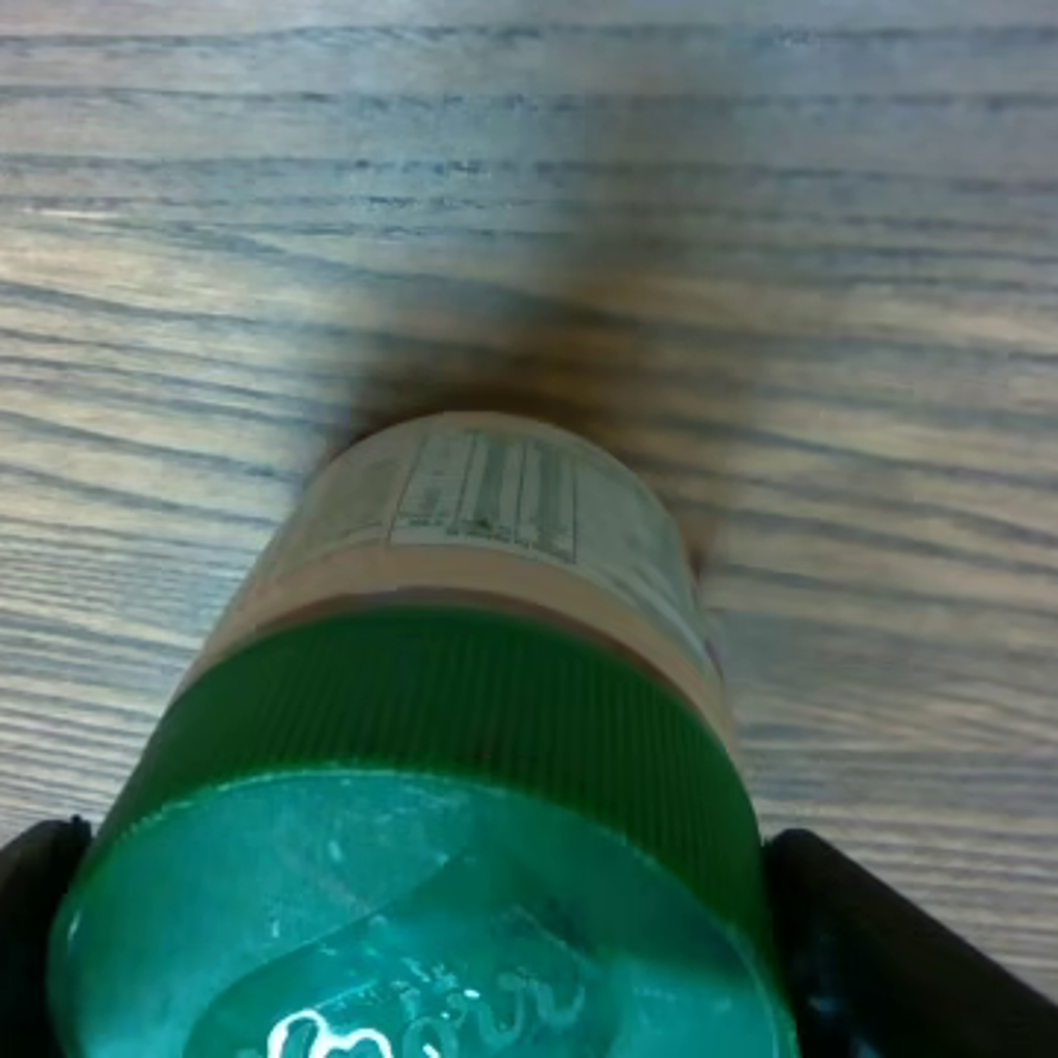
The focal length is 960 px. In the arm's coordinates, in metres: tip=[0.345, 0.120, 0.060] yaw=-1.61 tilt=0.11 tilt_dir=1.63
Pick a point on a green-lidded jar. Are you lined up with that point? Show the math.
Green-lidded jar: pixel (421, 865)
Where the gripper would land: (433, 875)
Gap right in the image ≈ 0.000 m
Gap up in the image ≈ 0.016 m
Image right, in the arm's axes = (cos(yaw), sin(yaw)) = (cos(-1.61), sin(-1.61)) = (-0.039, -0.999)
Image up, in the arm's axes = (-sin(yaw), cos(yaw)) = (0.999, -0.039)
Move = gap right × image right + gap up × image up = 0.000 × (-0.039, -0.999) + 0.016 × (0.999, -0.039) = (0.016, -0.001) m
New position = tip + move = (0.345, 0.120) + (0.016, -0.001) = (0.361, 0.119) m
Distance to move = √(0.016² + (-0.001)²) = 0.016 m
Lined up (within 0.02 m)? 0.016 < 0.02, so yes
